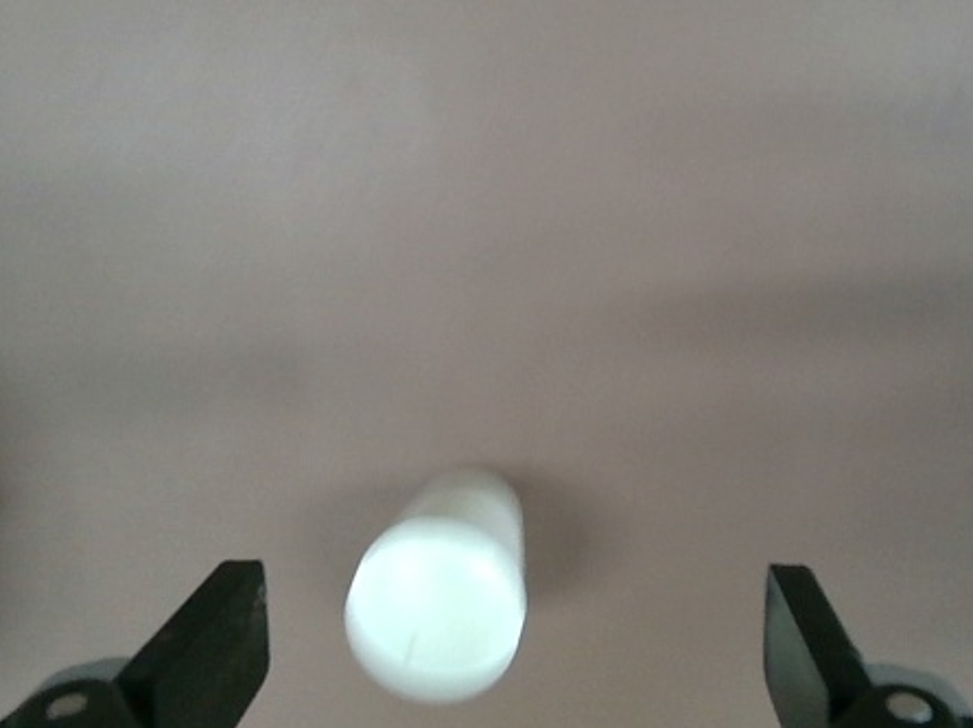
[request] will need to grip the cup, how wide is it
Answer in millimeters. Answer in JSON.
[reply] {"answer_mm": 76}
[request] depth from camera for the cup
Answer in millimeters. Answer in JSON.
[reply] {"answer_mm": 374}
